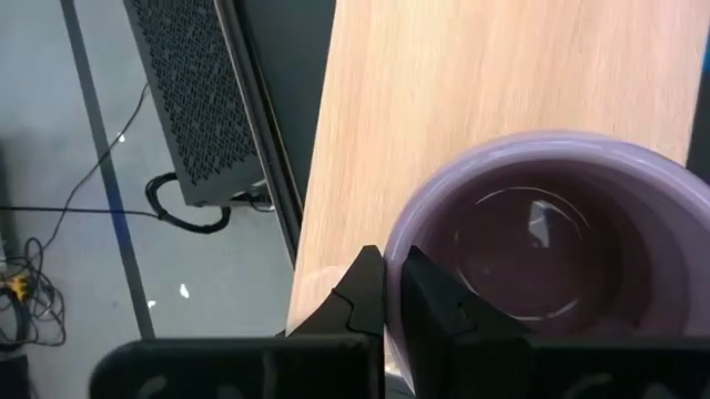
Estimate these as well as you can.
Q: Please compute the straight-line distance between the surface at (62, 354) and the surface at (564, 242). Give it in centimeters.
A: 210.4 cm
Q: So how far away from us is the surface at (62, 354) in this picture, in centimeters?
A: 157.6 cm
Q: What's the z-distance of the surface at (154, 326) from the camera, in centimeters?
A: 144.0 cm
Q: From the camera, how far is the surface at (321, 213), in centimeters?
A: 21.9 cm
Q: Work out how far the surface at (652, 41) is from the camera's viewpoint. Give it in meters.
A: 0.177 m
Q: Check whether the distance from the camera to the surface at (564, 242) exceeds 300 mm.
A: No
